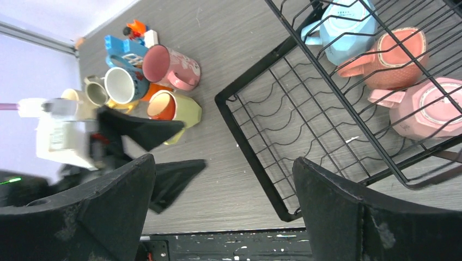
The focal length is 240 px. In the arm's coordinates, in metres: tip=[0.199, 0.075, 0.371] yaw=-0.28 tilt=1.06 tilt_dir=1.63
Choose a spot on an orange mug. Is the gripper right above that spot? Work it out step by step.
Orange mug: pixel (391, 79)
Where the gripper would land: (317, 157)
Offset right in the image ≈ 0.116 m
Offset up in the image ≈ 0.107 m
Image right, in the arm's axes = (cos(yaw), sin(yaw)) = (cos(-0.28), sin(-0.28)) = (0.961, -0.276)
Image up, in the arm's axes = (-sin(yaw), cos(yaw)) = (0.276, 0.961)
Move = offset right · image right + offset up · image up = 0.116 · (0.961, -0.276) + 0.107 · (0.276, 0.961) = (0.141, 0.071) m
Goal = tip + move = (0.199, 0.075) + (0.141, 0.071) = (0.340, 0.146) m
Distance to move = √(0.141² + 0.071²) = 0.158 m
Lined up (within 0.02 m)? 0.158 ≥ 0.02, so no
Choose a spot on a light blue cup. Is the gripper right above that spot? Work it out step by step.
Light blue cup: pixel (352, 44)
Where the gripper would land: (317, 157)
Offset right in the image ≈ 0.071 m
Offset up in the image ≈ 0.160 m
Image right, in the arm's axes = (cos(yaw), sin(yaw)) = (cos(-0.28), sin(-0.28)) = (0.961, -0.276)
Image up, in the arm's axes = (-sin(yaw), cos(yaw)) = (0.276, 0.961)
Move = offset right · image right + offset up · image up = 0.071 · (0.961, -0.276) + 0.160 · (0.276, 0.961) = (0.112, 0.134) m
Goal = tip + move = (0.199, 0.075) + (0.112, 0.134) = (0.311, 0.209) m
Distance to move = √(0.112² + 0.134²) = 0.175 m
Lined up (within 0.02 m)? 0.175 ≥ 0.02, so no
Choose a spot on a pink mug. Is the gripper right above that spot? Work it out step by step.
Pink mug: pixel (170, 69)
Where the gripper would land: (317, 157)
Offset right in the image ≈ -0.273 m
Offset up in the image ≈ 0.188 m
Image right, in the arm's axes = (cos(yaw), sin(yaw)) = (cos(-0.28), sin(-0.28)) = (0.961, -0.276)
Image up, in the arm's axes = (-sin(yaw), cos(yaw)) = (0.276, 0.961)
Move = offset right · image right + offset up · image up = -0.273 · (0.961, -0.276) + 0.188 · (0.276, 0.961) = (-0.210, 0.256) m
Goal = tip + move = (0.199, 0.075) + (-0.210, 0.256) = (-0.011, 0.331) m
Distance to move = √((-0.210)² + 0.256²) = 0.331 m
Lined up (within 0.02 m)? 0.331 ≥ 0.02, so no
